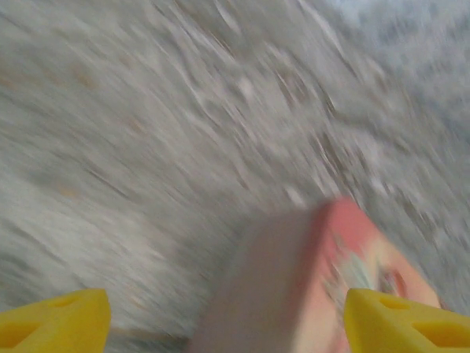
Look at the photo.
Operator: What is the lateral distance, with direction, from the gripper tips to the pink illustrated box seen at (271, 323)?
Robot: Right by 23 mm
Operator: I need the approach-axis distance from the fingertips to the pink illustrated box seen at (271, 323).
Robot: Approximately 42 mm
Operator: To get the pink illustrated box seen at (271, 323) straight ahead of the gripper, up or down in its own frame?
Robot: Down
